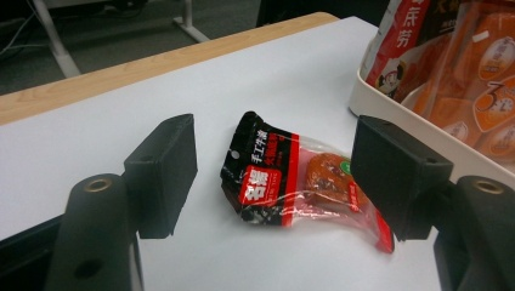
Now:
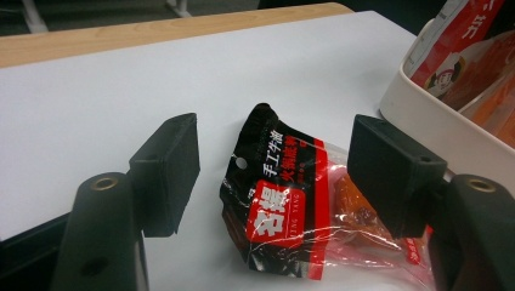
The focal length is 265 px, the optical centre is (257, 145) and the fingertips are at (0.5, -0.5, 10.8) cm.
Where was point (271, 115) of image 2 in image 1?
[257, 119]
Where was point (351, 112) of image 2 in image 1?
[325, 110]
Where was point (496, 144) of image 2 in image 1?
[430, 128]
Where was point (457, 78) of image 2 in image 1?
[402, 76]
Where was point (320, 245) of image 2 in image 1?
[289, 204]
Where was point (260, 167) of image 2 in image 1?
[249, 157]
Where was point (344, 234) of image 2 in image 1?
[305, 196]
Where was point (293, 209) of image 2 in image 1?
[272, 182]
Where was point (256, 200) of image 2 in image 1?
[246, 178]
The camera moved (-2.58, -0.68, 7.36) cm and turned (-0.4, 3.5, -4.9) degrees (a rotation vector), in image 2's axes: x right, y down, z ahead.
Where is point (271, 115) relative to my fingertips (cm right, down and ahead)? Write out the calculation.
Same point in image 1: (257, 119)
Lens distortion: small
Without the rotation = (257, 119) rotated by (0.4, -3.5, 4.9) degrees = (243, 116)
Parallax in x = 243 − 271 = -28 px
Pixels from centre = 243 − 257 = -14 px
Depth = (focal length × move right − pixels from centre × move ahead) / parallax = (265 × (-2.58) − (-14) × 7.36) / (-28) = (-683.7 − (-103.04)) / (-28) = -580.66 / (-28) = 20.7 cm
Right of the camera = (x − centre x) × depth / focal length = (271 − 257) × 20.7 / 265 = 1.1 cm
Down from the camera = (y − centre y) × depth / focal length = (115 − 145) × 20.7 / 265 = -2.3 cm
From the fingertips = (right, down, depth) − fingertips = (1.1, -2.3, 20.7) − (0.5, -0.5, 10.8) = (0.6, -1.8, 9.9) cm
Between the fingers? no
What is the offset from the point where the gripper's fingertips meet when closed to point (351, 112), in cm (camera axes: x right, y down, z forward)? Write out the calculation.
Same point in image 1: (325, 110)
Lens distortion: small
Without the rotation = (325, 110) rotated by (0.4, -3.5, 4.9) degrees = (311, 114)
Parallax in x = 311 − 351 = -40 px
Pixels from centre = 311 − 257 = 54 px
Depth = (focal length × move right − pixels from centre × move ahead) / parallax = (265 × (-2.58) − 54 × 7.36) / (-40) = (-683.7 − 397.44) / (-40) = -1081.14 / (-40) = 27.0 cm
Right of the camera = (x − centre x) × depth / focal length = (351 − 257) × 27.0 / 265 = 9.6 cm
Down from the camera = (y − centre y) × depth / focal length = (112 − 145) × 27.0 / 265 = -3.4 cm
From the fingertips = (right, down, depth) − fingertips = (9.6, -3.4, 27.0) − (0.5, -0.5, 10.8) = (9.1, -2.9, 16.2) cm
Between the fingers? no
